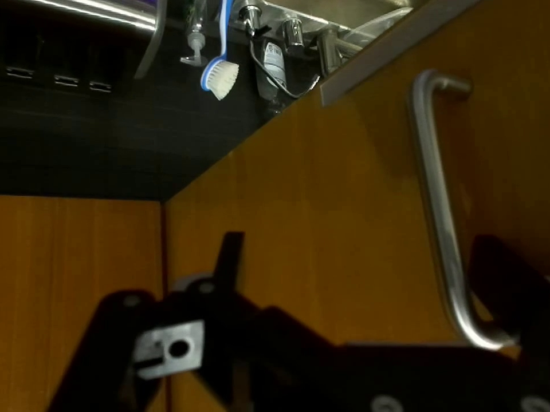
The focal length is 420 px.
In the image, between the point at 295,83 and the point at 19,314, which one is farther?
the point at 295,83

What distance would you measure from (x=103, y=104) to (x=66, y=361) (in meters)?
0.55

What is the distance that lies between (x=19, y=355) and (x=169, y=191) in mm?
476

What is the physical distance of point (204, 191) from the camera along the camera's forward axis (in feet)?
1.36

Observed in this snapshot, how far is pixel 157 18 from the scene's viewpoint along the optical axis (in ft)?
2.03

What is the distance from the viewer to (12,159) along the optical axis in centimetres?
70.9

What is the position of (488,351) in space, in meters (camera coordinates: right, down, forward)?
(0.048, 0.033, 0.094)

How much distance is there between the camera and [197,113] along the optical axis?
0.91 m

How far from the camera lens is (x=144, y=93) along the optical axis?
855 mm

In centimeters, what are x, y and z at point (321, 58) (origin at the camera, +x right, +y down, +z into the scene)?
(11.1, -35.0, 99.1)

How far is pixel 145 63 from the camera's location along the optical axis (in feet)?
2.25

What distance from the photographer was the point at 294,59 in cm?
103.7

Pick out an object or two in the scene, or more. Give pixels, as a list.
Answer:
- handle (440, 189)

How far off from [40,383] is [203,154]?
57.5 cm

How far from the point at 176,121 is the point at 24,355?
1.904ft

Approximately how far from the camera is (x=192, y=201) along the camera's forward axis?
1.444ft

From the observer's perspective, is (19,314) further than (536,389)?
Yes
